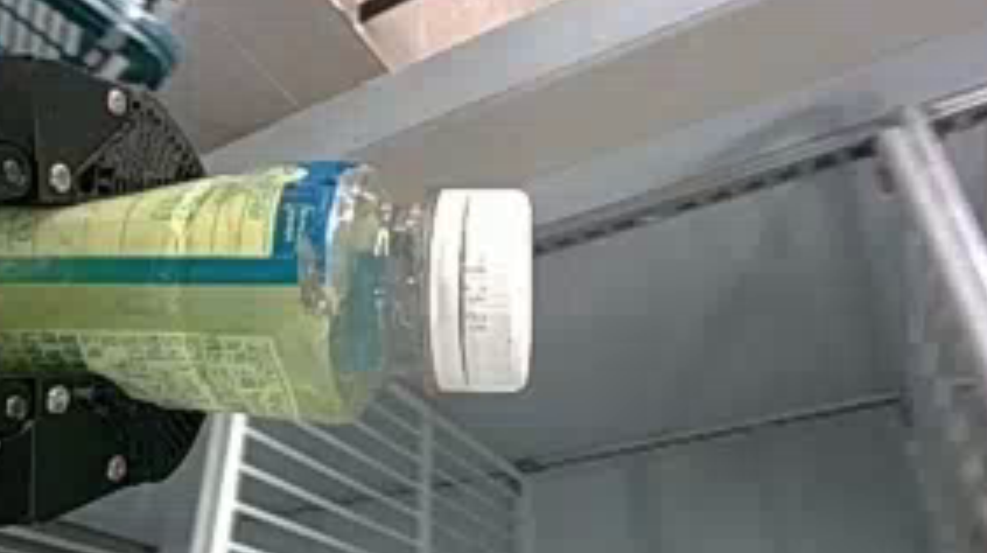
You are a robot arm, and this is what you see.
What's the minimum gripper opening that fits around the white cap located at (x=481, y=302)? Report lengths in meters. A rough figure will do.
About 0.02 m.
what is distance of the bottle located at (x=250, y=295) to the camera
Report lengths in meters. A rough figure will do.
I'd estimate 0.13 m.
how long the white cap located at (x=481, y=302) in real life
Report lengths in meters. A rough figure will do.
It's 0.04 m long.
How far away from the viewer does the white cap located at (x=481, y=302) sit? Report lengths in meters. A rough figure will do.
Roughly 0.14 m.
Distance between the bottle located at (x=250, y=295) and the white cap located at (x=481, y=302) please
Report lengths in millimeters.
Estimated: 41 mm.
